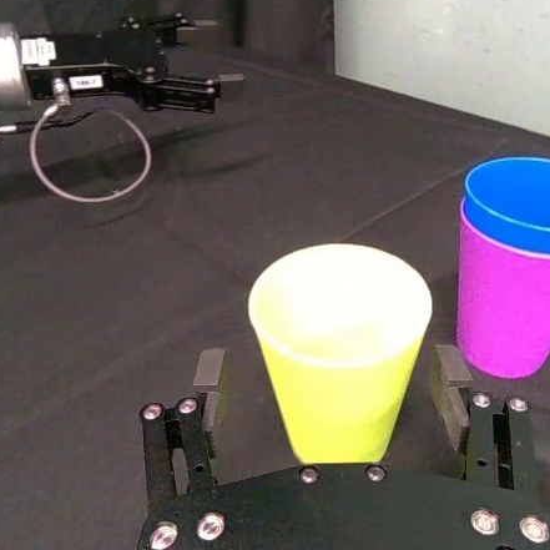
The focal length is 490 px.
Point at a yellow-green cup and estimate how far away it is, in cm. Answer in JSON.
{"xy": [338, 312], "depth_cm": 20.5}
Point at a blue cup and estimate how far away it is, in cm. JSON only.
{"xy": [535, 203], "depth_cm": 23.2}
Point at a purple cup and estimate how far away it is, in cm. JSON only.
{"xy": [521, 297], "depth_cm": 20.2}
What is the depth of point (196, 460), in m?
0.127
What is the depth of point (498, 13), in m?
0.723
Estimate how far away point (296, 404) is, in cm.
17.1
